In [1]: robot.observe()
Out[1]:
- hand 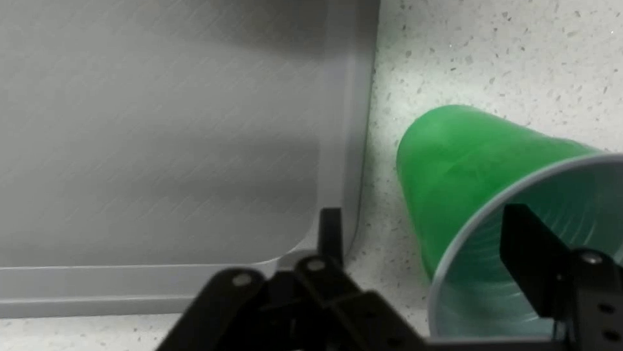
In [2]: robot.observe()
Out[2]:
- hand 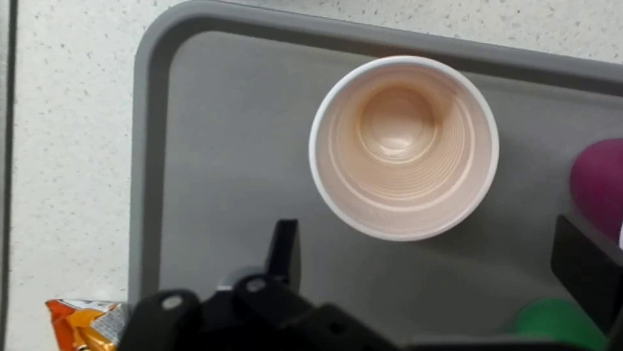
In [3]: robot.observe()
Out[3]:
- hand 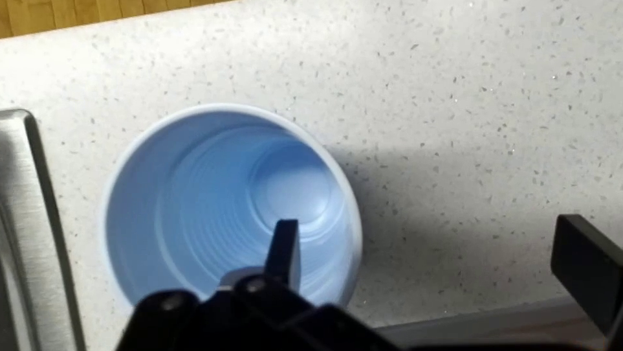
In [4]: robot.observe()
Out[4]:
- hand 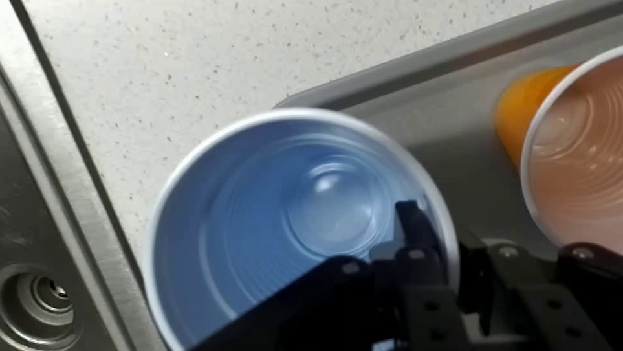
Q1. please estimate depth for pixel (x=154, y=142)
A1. 32.9 centimeters

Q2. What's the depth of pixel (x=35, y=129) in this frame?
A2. 33.6 centimeters

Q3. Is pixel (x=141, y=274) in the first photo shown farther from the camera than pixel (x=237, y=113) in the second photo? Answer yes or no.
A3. no

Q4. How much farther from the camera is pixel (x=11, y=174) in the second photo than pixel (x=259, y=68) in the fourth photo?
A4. 10.4 centimeters

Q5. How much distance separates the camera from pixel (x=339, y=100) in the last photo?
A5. 29.3 centimeters

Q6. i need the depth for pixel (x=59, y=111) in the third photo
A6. 29.4 centimeters

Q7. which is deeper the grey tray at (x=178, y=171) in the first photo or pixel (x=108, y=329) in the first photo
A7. pixel (x=108, y=329) in the first photo

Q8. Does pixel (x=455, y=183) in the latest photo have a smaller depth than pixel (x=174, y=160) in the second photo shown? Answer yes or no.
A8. yes

